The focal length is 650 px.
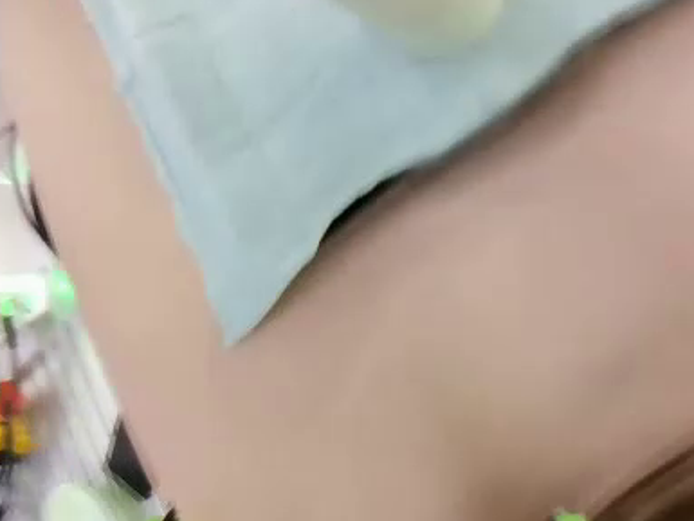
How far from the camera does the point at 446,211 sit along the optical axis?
0.31m

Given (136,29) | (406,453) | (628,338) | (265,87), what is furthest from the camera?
(136,29)

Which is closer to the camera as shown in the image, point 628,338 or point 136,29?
point 628,338

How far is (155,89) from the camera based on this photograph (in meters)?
0.38

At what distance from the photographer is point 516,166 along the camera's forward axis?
0.965ft

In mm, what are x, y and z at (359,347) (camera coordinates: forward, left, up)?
(328, -6, -44)

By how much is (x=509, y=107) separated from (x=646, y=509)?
0.630 ft

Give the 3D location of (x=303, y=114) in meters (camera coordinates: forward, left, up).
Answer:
(0.333, 0.022, 0.076)

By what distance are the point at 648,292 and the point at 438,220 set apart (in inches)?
4.09

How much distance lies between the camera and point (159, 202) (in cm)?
40.4

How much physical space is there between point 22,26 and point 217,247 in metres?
0.34

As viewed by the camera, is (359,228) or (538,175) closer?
(538,175)

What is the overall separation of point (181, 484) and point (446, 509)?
176 mm

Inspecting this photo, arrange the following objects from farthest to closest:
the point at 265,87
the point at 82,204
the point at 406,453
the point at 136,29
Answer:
the point at 82,204, the point at 136,29, the point at 265,87, the point at 406,453

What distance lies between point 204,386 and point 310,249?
121 mm

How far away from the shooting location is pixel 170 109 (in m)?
0.37

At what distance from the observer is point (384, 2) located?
237 mm

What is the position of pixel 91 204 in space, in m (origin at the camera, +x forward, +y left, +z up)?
(0.438, 0.180, 0.043)

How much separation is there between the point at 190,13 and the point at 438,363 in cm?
25.7

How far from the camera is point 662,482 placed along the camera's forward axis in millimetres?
242

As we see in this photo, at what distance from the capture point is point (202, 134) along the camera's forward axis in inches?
14.04

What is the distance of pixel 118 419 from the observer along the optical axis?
1.962 ft

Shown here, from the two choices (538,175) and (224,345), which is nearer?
(538,175)
